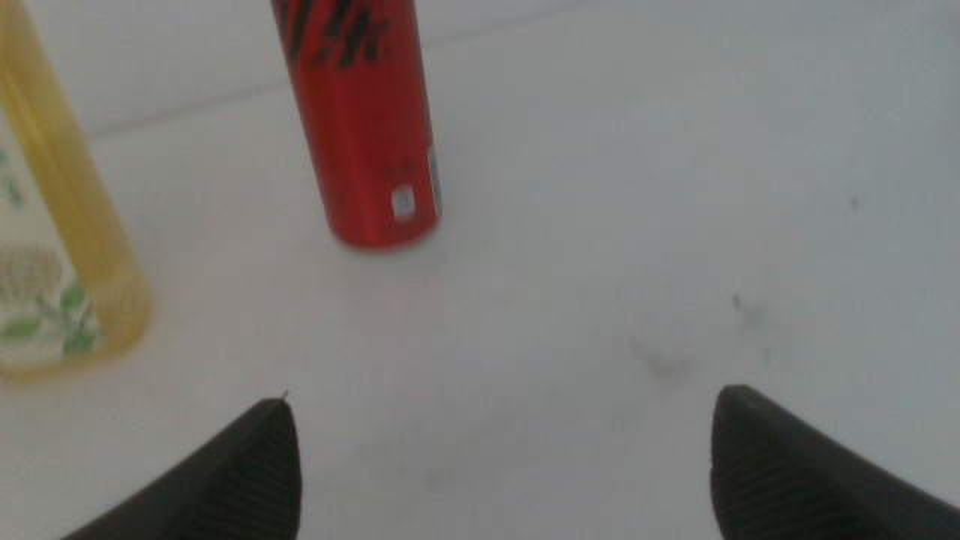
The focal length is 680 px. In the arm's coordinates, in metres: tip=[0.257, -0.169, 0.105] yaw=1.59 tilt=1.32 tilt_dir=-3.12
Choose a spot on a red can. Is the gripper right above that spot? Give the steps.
Red can: pixel (360, 122)
Where the gripper would land: below the image
Error right in the image ≈ -0.050 m
Error up in the image ≈ 0.174 m
Image right, in the arm's axes = (cos(yaw), sin(yaw)) = (cos(1.59), sin(1.59)) = (-0.019, 1.000)
Image up, in the arm's axes = (-sin(yaw), cos(yaw)) = (-1.000, -0.019)
Move = error right × image right + error up × image up = -0.050 × (-0.019, 1.000) + 0.174 × (-1.000, -0.019) = (-0.173, -0.053) m
New position = tip + move = (0.257, -0.169) + (-0.173, -0.053) = (0.084, -0.222) m
Distance to move = √((-0.173)² + (-0.053)²) = 0.181 m
Lined up (within 0.02 m)? 0.181 ≥ 0.02, so no
